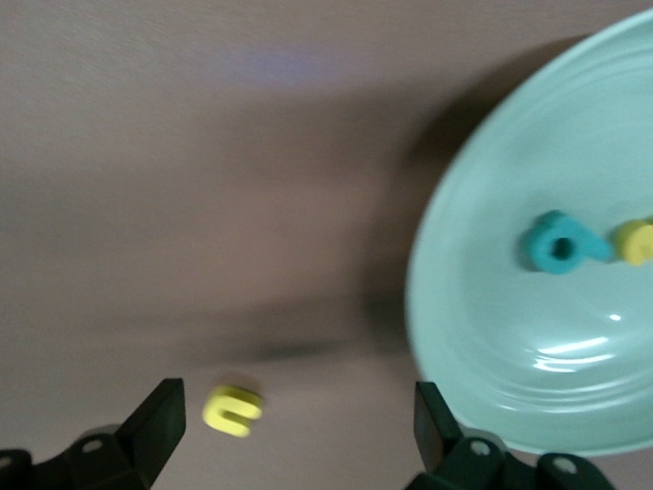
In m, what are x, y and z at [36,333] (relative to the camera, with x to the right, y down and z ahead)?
(-0.134, 0.040, 0.179)

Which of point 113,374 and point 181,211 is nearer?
point 181,211

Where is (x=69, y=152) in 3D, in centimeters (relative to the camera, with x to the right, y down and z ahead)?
(-10.0, -3.6, 15.0)

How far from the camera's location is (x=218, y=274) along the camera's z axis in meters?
0.174

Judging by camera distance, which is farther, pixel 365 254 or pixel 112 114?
pixel 365 254

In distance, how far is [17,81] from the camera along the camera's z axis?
14.0 cm

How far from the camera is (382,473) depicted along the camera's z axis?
8.96 inches

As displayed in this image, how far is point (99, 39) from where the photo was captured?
0.137 metres

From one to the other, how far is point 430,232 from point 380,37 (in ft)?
0.240

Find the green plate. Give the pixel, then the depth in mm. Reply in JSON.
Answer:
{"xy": [489, 336], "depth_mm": 187}

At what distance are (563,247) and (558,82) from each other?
0.228 ft

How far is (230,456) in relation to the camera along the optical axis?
0.216 metres

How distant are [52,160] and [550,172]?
19.7 cm

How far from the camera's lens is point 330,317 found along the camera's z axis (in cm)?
18.5

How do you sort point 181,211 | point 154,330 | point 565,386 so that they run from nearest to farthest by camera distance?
point 181,211
point 154,330
point 565,386

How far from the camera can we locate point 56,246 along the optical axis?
164 millimetres

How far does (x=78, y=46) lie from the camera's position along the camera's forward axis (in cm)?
13.7

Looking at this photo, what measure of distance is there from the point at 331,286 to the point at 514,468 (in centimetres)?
9.9
